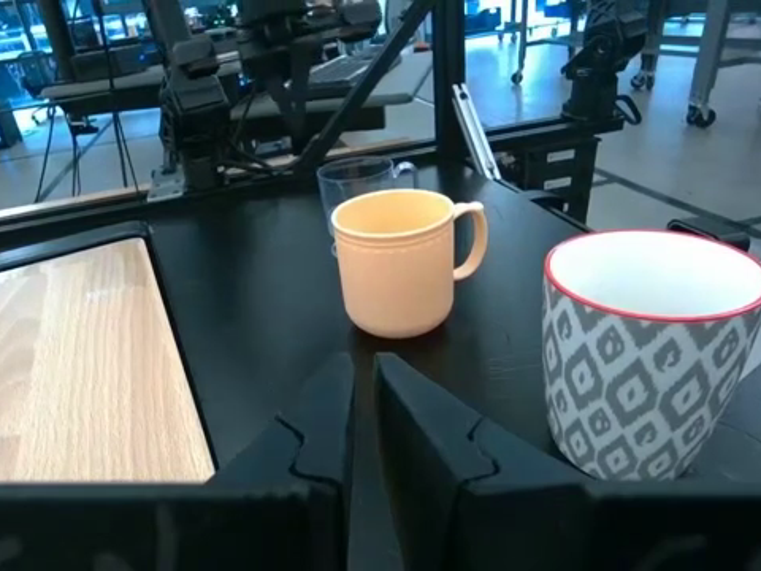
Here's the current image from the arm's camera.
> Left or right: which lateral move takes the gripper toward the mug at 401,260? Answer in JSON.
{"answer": "right"}
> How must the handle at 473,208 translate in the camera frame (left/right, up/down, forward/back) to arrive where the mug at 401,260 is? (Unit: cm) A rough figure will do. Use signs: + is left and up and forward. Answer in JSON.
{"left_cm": 6, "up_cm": -4, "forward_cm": -3}
